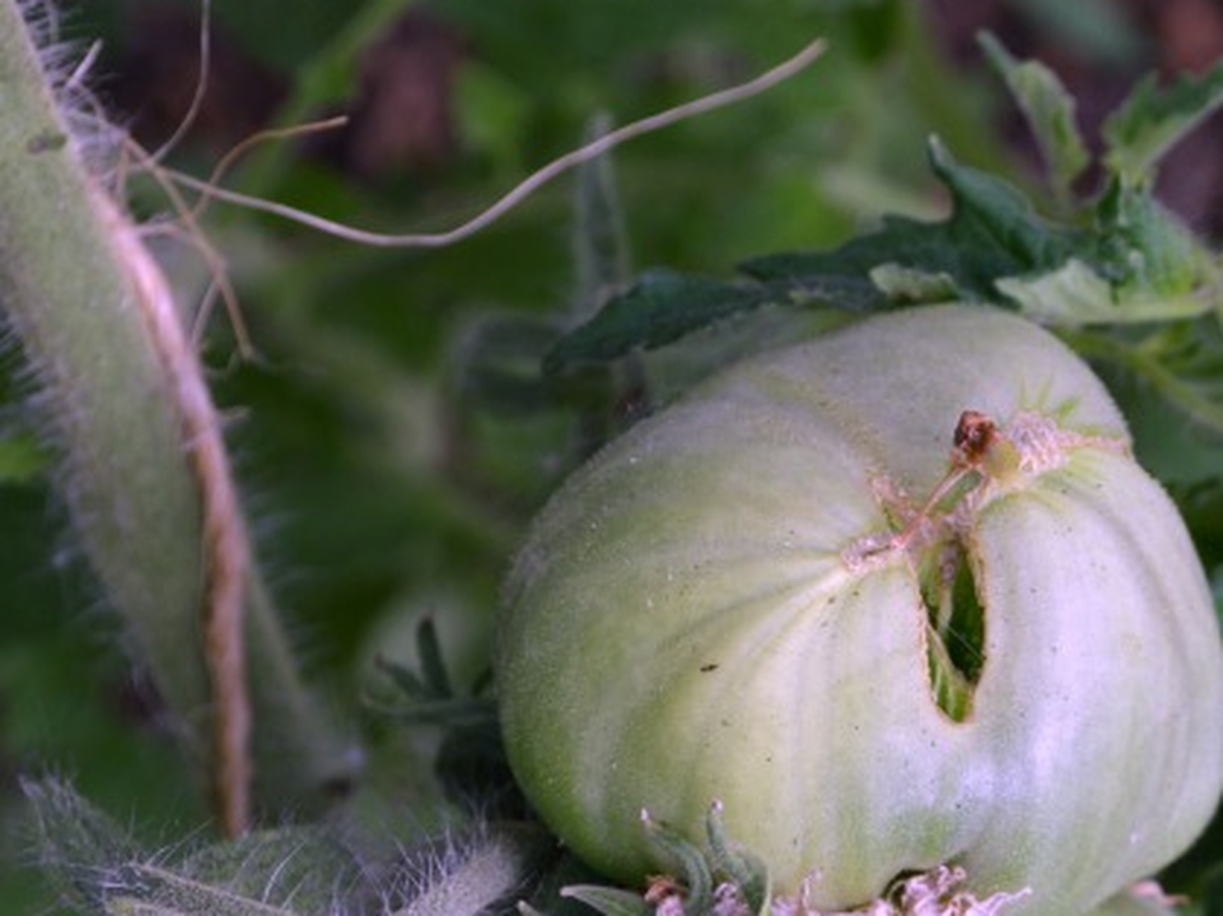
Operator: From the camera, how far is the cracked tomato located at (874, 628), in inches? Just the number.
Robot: 12.5
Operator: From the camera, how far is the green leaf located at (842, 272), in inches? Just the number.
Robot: 14.1
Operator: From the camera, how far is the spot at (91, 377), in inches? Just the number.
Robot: 14.4
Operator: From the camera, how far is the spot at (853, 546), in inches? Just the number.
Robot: 12.5
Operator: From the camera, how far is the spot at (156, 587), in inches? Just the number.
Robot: 15.3
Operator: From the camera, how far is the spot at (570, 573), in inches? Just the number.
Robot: 12.9
